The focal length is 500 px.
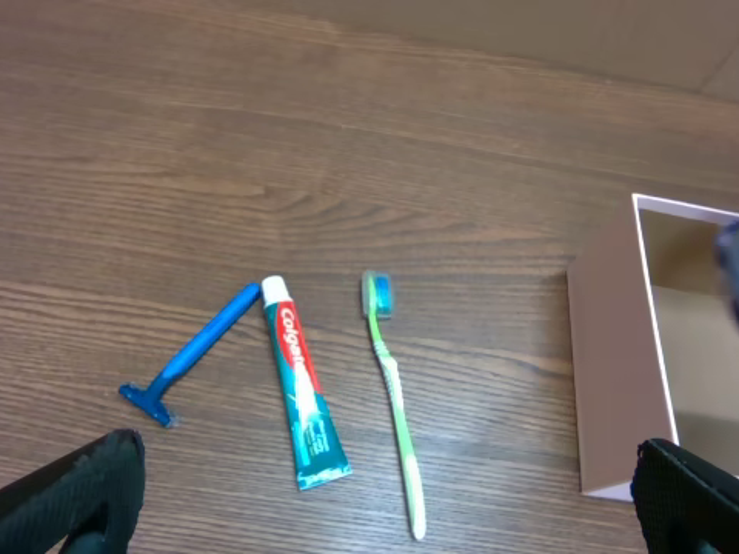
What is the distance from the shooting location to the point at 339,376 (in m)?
0.354

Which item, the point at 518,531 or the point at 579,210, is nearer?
the point at 518,531

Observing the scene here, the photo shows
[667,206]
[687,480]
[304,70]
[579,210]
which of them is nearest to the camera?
[687,480]

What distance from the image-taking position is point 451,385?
0.360 meters

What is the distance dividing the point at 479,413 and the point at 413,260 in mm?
132

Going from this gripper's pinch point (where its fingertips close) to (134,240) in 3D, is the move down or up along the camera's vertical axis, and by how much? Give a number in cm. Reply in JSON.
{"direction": "up", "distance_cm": 6.2}

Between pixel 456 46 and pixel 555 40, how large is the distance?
0.109 meters

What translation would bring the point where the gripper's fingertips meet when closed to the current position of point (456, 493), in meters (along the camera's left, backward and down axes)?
(-0.053, -0.228, 0.107)

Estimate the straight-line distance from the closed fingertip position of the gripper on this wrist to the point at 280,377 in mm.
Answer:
251

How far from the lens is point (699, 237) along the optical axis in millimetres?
362

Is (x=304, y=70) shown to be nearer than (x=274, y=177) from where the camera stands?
No

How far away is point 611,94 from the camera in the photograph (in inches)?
21.98

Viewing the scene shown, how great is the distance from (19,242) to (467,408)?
1.149 ft

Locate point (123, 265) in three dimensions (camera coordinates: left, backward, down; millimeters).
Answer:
(182, -379, -9)

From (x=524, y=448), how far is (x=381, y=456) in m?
0.101

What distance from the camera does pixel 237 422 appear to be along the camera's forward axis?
33.1 centimetres

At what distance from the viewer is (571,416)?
358 mm

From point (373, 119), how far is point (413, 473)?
32.9 cm

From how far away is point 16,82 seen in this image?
0.459m

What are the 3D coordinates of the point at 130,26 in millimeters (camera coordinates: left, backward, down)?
(242, -515, -253)

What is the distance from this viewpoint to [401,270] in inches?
15.94

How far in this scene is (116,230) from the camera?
393 mm

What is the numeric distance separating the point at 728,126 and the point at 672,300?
0.286m

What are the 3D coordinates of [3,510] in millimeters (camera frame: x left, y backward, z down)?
(47, -65, 30)

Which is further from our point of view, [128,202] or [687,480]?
[128,202]

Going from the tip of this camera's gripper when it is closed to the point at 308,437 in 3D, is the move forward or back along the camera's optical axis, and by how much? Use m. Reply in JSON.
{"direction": "forward", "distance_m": 0.223}

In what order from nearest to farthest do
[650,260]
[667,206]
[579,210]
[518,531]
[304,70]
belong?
[518,531] → [667,206] → [650,260] → [579,210] → [304,70]
